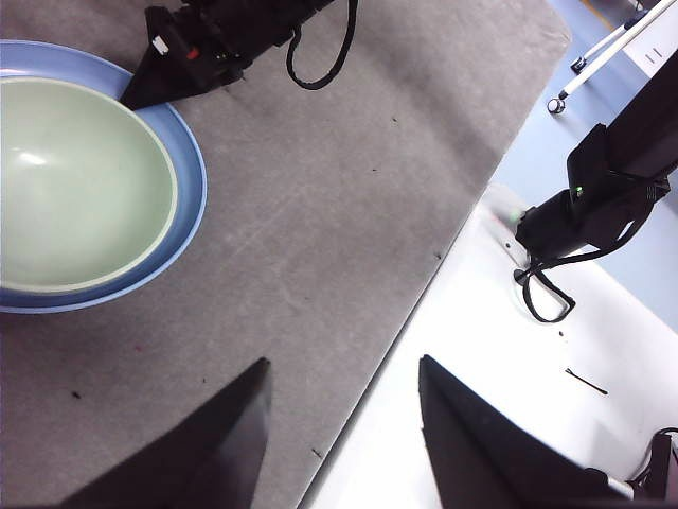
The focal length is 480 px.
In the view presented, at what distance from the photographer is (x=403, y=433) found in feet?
1.229

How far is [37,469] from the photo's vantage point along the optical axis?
10.42 inches

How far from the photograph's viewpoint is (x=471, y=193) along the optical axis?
1.750 feet

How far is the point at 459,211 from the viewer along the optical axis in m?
0.512

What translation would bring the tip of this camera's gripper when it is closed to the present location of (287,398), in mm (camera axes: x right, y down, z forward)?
(-43, 73, 221)

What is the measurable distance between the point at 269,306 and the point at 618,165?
31.6 cm

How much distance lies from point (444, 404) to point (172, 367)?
26.5 centimetres

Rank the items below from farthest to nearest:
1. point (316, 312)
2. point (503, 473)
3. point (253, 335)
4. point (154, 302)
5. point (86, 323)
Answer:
point (316, 312)
point (253, 335)
point (154, 302)
point (86, 323)
point (503, 473)

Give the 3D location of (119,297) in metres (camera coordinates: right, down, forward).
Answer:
(-0.152, 0.028, 0.322)

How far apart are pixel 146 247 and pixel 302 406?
155 millimetres

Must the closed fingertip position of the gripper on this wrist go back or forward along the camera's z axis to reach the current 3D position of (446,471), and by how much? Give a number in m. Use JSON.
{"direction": "back", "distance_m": 0.026}

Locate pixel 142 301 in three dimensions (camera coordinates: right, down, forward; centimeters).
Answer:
(-13.9, 3.2, 32.7)

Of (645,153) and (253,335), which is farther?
(645,153)

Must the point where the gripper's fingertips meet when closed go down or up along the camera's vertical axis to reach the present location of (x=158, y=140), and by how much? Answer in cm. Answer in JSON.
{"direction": "up", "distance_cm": 11.4}

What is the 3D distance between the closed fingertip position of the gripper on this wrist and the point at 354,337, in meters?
0.269

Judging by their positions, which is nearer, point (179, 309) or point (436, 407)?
point (436, 407)

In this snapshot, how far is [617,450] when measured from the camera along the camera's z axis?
1.544ft

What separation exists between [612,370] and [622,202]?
20.1 cm

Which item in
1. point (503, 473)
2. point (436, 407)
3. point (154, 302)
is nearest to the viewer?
point (503, 473)

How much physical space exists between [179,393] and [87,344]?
6.4 centimetres

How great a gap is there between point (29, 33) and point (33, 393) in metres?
0.276

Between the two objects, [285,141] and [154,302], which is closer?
[154,302]

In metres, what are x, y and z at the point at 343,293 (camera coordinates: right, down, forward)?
(-0.003, 0.032, 0.404)

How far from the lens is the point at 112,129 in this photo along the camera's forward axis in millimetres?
350

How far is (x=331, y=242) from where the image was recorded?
41.9 centimetres

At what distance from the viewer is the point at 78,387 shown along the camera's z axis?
28.9 cm

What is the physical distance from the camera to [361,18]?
0.575 metres
